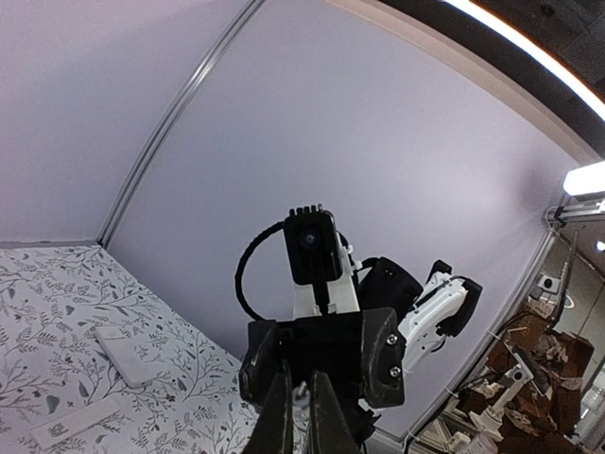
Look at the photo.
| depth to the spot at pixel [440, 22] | 1.81 m. |
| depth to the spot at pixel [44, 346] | 0.36 m. |
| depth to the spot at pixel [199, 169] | 0.81 m. |
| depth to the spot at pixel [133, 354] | 0.48 m. |
